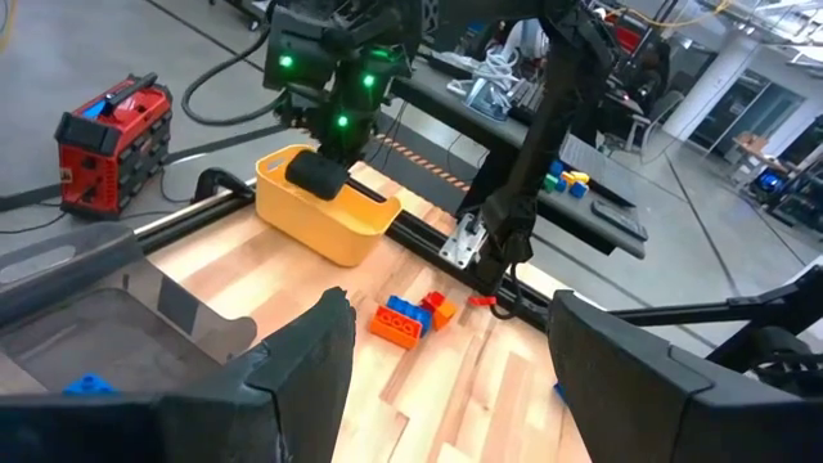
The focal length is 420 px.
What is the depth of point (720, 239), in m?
4.276
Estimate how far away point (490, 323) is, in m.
0.649
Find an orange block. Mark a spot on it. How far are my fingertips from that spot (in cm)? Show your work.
Where the fingertips would meet: at (453, 308), depth ≈ 11.0 cm
Orange block: at (392, 326), depth ≈ 53.4 cm
Ahead = object depth - fingertip depth = 53.4 - 11.0 = 42.4 cm
Right of the fingertips ≈ -3.9 cm
Down from the fingertips ≈ 9.6 cm
Distance = sqrt(ahead^2 + right^2 + down^2) = sqrt(42.4^2 + (-3.9)^2 + 9.6^2) = 43.6 cm
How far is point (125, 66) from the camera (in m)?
2.523
